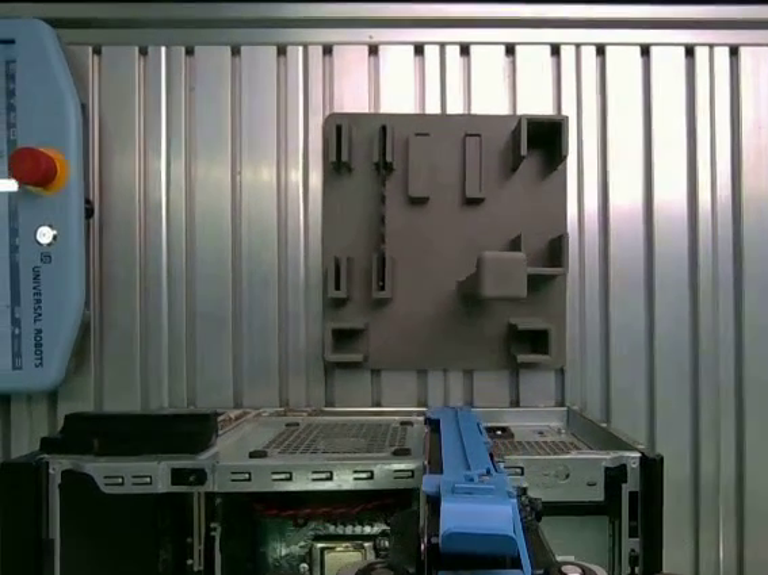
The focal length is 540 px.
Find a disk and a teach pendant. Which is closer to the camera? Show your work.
Disk: pixel (463, 489), depth: about 14.7 cm
Teach pendant: pixel (41, 204), depth: about 41.3 cm
Compare the depths: 14.7 < 41.3
Answer: disk
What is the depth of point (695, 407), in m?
0.466
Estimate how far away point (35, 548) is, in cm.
28.9
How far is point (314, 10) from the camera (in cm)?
45.6
